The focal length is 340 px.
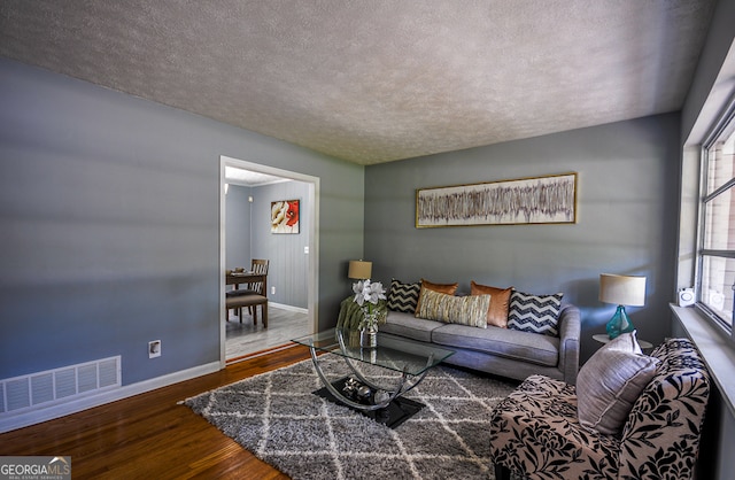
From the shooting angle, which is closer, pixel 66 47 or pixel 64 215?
pixel 66 47

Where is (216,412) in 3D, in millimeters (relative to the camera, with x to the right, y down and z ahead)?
(-1121, 1283, 2527)

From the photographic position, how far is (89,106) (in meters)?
2.61

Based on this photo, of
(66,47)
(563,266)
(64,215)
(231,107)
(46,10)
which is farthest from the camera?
(563,266)

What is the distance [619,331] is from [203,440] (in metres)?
3.37

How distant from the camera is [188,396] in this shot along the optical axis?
2.82 metres

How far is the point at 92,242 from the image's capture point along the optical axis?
2.64 m

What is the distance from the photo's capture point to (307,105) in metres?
2.93

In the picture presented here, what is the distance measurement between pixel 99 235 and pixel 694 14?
4001 mm

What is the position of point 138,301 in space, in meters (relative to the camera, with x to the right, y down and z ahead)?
(-1.94, 0.52, 2.89)

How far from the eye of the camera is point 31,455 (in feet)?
6.72

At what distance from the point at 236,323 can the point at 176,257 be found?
2600 mm

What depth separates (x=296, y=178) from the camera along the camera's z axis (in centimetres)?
422

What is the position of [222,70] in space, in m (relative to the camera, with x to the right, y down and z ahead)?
(-1.01, -1.17, 2.36)

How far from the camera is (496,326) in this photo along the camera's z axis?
349cm

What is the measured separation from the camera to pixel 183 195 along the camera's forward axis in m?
3.17

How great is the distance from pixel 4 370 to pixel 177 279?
3.97 feet

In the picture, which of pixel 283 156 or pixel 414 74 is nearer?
pixel 414 74

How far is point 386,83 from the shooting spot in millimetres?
2518

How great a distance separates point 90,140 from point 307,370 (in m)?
2.69

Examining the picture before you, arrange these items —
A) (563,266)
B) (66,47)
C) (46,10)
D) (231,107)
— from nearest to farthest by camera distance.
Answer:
(46,10), (66,47), (231,107), (563,266)

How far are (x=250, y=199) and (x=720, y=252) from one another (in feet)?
22.6

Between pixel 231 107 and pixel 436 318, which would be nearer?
pixel 231 107
